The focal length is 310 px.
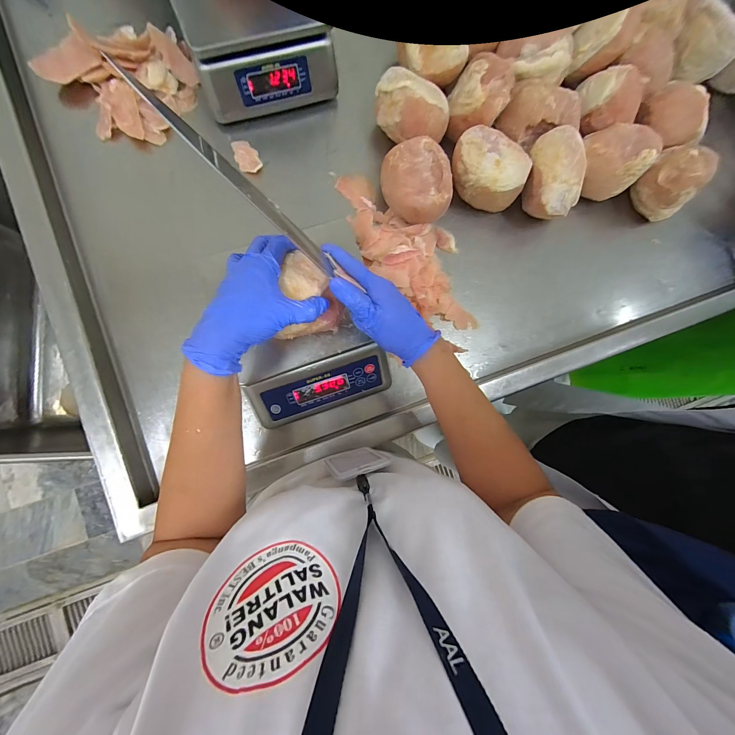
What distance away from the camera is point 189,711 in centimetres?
14.8

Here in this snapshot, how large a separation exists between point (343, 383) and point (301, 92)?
0.529 metres

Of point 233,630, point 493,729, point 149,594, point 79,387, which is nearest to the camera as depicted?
point 493,729

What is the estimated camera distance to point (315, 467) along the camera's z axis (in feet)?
1.398

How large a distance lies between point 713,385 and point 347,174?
3.708ft

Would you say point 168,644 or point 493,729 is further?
point 168,644

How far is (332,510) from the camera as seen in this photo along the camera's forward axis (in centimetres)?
26.2

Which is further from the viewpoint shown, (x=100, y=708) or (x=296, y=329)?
(x=296, y=329)

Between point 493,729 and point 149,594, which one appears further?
point 149,594

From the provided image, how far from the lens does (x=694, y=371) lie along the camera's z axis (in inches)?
35.80

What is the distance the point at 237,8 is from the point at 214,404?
2.163 feet

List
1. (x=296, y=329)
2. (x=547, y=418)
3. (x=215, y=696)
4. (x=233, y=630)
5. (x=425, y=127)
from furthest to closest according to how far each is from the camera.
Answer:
(x=547, y=418)
(x=425, y=127)
(x=296, y=329)
(x=233, y=630)
(x=215, y=696)

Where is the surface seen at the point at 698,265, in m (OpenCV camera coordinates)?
(0.701, -0.217, 0.656)

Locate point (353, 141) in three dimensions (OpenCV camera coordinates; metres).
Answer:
(-0.027, -0.433, 0.594)

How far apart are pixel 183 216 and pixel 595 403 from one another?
2.842 feet

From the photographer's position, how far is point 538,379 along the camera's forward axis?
1.749 ft

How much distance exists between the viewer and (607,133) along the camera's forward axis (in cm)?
57.5

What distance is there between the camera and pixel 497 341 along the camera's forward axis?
0.579m

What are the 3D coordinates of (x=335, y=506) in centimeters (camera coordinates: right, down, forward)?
(-2.8, 12.0, 26.8)

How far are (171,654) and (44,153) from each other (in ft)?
2.419

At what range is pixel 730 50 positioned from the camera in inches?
25.41

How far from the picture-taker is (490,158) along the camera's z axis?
524mm

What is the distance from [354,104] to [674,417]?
772mm
